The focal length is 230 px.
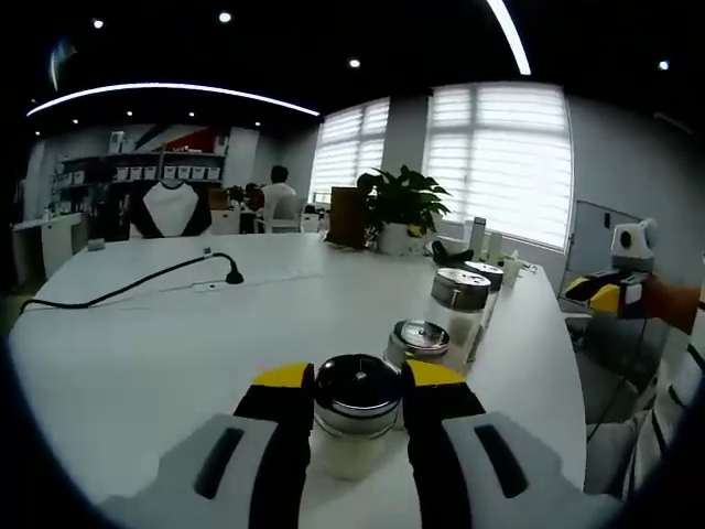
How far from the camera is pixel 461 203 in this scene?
7.370ft

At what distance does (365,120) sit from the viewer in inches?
123.94

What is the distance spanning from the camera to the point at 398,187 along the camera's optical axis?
868 mm

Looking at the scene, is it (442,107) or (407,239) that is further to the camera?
(442,107)

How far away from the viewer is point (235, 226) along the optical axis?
2.46m

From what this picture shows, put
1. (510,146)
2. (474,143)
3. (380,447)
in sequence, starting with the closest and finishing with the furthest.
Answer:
(380,447) < (510,146) < (474,143)

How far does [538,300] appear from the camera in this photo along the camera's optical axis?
0.54 m

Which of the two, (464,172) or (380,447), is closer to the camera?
(380,447)

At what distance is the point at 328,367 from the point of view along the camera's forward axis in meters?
0.11

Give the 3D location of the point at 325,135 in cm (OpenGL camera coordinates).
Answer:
(-64.6, 235.1, -382.5)

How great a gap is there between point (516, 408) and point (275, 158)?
5.72 metres

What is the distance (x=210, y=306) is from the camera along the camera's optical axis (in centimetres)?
29.9

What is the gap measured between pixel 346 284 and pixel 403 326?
1.134 ft

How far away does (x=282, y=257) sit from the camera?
0.66 m

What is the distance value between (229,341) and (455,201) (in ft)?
8.13

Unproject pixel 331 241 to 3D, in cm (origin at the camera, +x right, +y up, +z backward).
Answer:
(-12.7, 8.5, -100.3)

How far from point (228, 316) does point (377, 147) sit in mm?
3262
